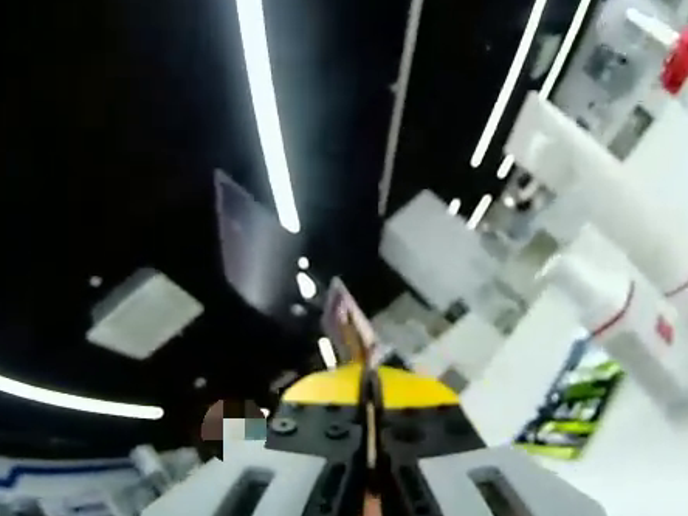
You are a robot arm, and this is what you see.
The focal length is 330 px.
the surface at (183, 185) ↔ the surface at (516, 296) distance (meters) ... 3.39
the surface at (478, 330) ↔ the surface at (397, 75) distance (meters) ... 2.53
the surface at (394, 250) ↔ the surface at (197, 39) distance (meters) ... 3.96
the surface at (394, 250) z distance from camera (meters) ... 4.95
